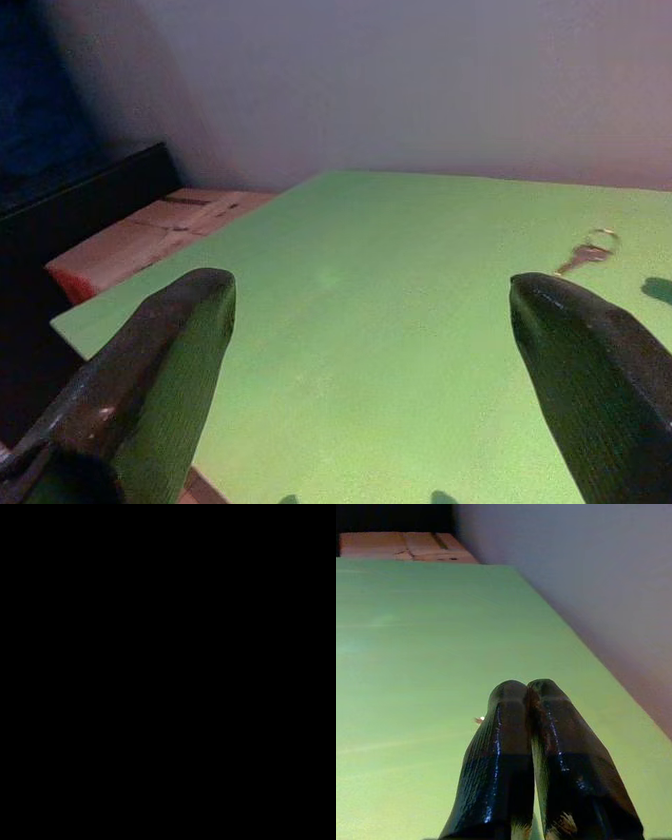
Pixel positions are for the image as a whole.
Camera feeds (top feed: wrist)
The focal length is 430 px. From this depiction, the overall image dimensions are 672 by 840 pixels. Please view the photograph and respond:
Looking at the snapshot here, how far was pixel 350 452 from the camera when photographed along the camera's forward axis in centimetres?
25.5

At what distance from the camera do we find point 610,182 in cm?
48.7

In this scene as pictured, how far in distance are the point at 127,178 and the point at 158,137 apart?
0.407 ft

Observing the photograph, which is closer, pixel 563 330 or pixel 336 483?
pixel 563 330

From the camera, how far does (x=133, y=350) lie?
64mm

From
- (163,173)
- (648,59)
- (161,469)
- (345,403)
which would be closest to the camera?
(161,469)

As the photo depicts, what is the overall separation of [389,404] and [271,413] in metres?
0.081

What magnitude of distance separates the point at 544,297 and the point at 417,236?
1.277 feet

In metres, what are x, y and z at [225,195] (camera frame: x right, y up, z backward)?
(-0.221, 0.112, -0.852)

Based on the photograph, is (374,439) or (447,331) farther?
(447,331)

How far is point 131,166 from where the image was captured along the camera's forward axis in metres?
0.866

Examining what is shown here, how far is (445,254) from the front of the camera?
427mm

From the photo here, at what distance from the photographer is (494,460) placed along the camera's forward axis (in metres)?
0.232

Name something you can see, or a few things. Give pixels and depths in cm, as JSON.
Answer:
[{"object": "keys", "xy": [589, 253], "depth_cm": 37.8}]

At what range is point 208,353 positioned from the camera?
8.3 cm

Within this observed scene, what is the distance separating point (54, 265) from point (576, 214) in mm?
819

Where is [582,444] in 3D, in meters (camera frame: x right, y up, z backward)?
(0.042, -0.033, -0.073)

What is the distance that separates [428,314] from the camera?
35.3cm
